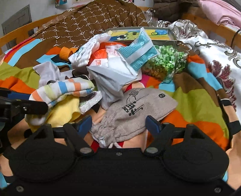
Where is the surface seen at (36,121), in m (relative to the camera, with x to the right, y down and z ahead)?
(-0.128, 0.035, 0.130)

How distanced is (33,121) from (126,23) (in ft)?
2.528

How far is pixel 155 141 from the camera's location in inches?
2.73

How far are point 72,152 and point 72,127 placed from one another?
0.039 metres

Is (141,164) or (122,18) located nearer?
(141,164)

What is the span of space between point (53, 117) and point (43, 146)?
0.391 feet

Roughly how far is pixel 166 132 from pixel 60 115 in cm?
15.5

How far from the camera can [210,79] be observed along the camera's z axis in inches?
10.10

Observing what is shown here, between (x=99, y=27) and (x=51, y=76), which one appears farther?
(x=99, y=27)

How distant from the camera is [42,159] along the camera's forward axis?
0.042 meters

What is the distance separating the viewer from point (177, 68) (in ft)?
1.011

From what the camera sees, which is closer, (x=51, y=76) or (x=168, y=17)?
(x=51, y=76)

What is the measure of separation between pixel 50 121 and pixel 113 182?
0.156 meters

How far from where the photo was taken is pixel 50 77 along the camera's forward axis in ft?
0.716

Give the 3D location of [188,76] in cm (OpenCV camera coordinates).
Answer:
(19.5, -6.2, 28.5)

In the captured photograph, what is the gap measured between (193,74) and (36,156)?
15.04 inches

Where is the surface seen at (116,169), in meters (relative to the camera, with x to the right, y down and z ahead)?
(-0.003, 0.034, 0.046)

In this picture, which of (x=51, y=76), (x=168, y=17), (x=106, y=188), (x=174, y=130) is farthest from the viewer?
(x=168, y=17)

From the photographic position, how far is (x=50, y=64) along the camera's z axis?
22.8cm

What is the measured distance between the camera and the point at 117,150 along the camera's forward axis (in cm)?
6.0

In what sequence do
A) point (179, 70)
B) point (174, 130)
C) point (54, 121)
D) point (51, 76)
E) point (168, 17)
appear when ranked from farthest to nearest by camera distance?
point (168, 17), point (179, 70), point (51, 76), point (54, 121), point (174, 130)

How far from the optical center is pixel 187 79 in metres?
0.281

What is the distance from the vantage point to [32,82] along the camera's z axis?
220 mm
